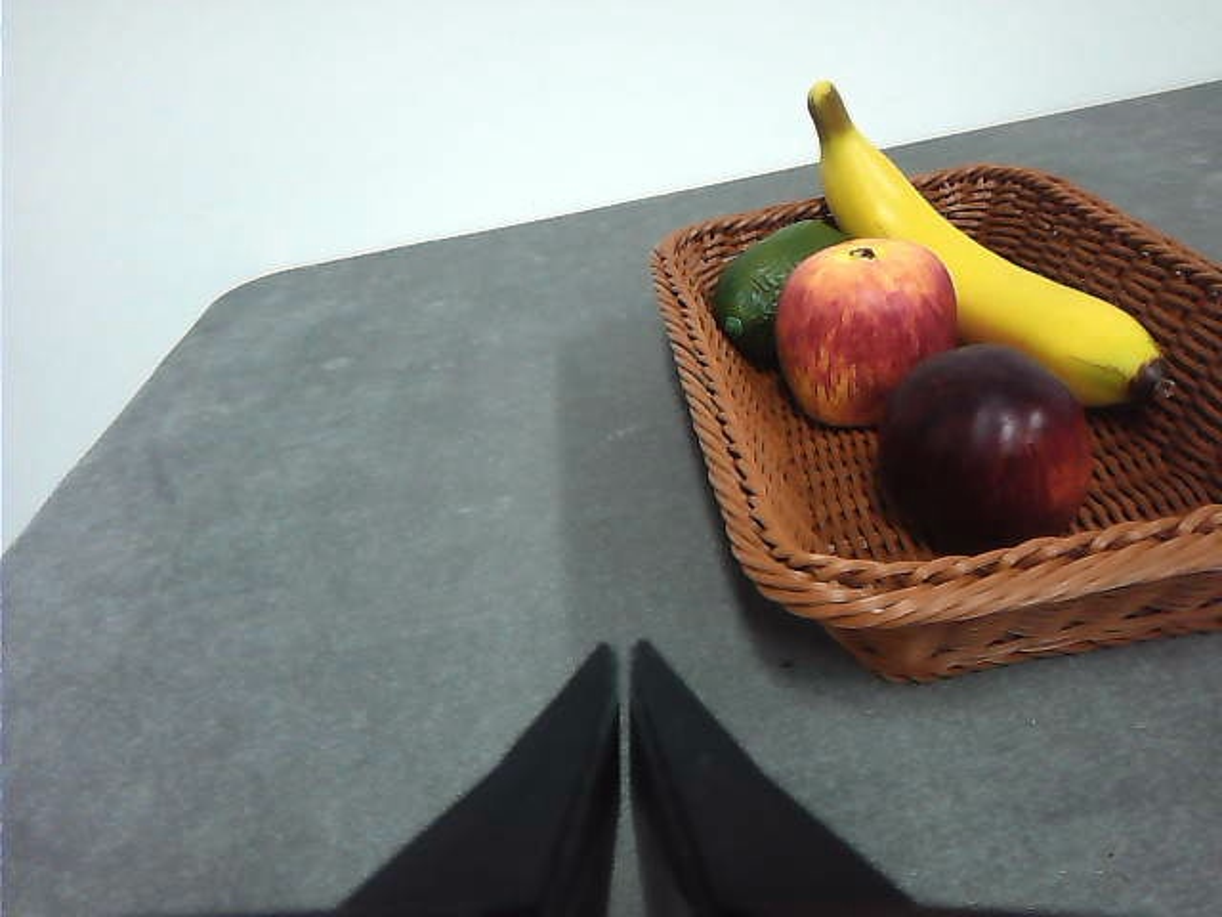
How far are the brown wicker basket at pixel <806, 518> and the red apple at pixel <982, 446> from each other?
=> About 75 millimetres.
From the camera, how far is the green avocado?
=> About 383 millimetres.
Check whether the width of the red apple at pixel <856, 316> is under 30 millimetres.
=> No.
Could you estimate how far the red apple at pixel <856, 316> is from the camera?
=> About 316 millimetres.
